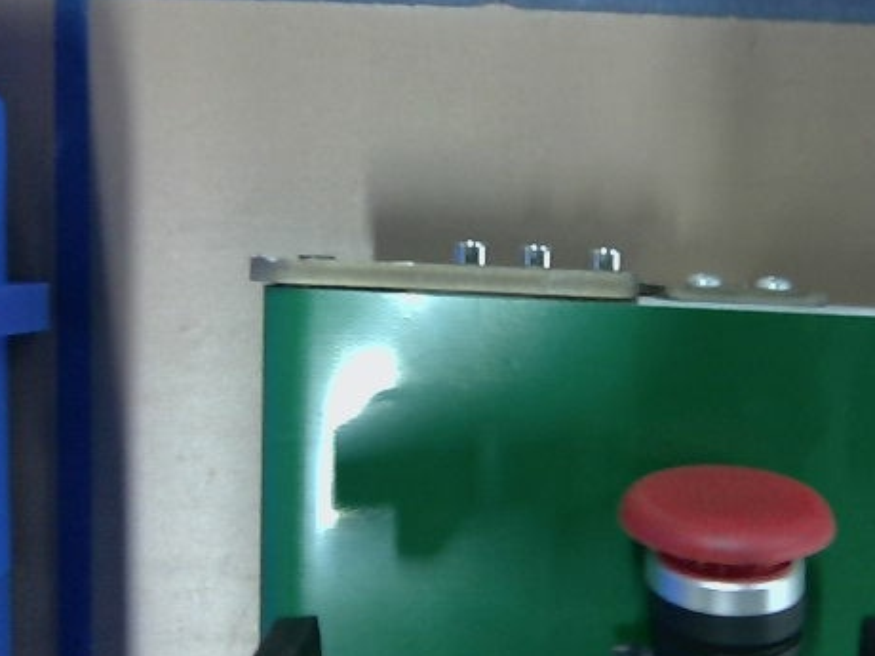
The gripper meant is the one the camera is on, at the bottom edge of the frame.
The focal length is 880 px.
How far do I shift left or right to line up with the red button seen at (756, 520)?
right: 3.3 centimeters
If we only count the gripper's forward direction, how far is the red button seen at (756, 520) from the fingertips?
about 1.8 centimeters
